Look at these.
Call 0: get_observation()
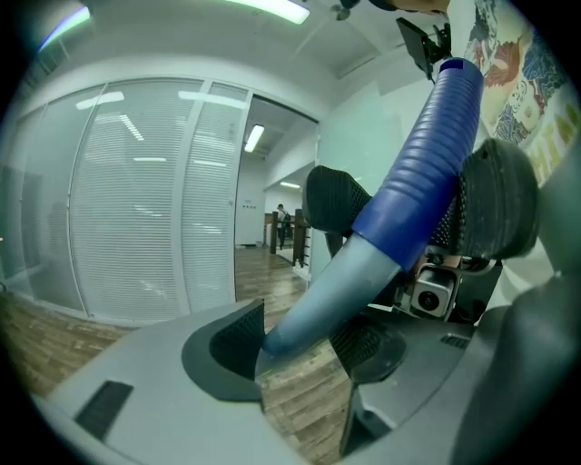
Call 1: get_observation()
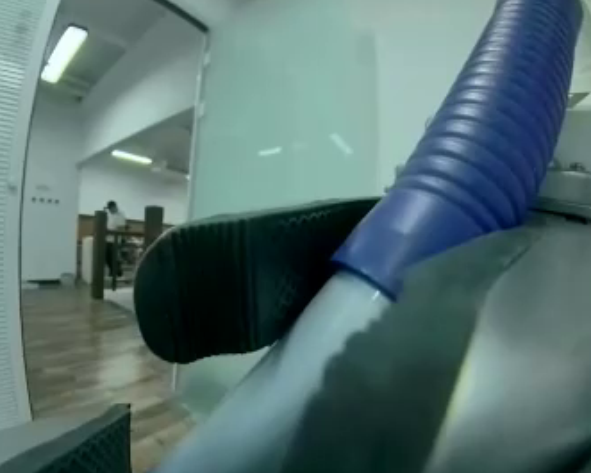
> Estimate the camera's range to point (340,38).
1.1 meters.
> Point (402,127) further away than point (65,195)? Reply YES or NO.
NO.
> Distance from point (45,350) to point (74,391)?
0.8 meters.
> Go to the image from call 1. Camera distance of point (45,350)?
1.5 meters.
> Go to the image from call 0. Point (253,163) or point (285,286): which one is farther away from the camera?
Point (253,163).
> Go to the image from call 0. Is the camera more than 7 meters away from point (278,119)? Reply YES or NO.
NO.
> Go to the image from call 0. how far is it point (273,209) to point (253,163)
2.0 meters.
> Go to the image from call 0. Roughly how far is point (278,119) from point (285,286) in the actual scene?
3.9 meters.
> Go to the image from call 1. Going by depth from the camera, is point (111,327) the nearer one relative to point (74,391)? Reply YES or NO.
NO.
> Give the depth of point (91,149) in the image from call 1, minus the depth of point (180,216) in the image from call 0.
2.4 meters.
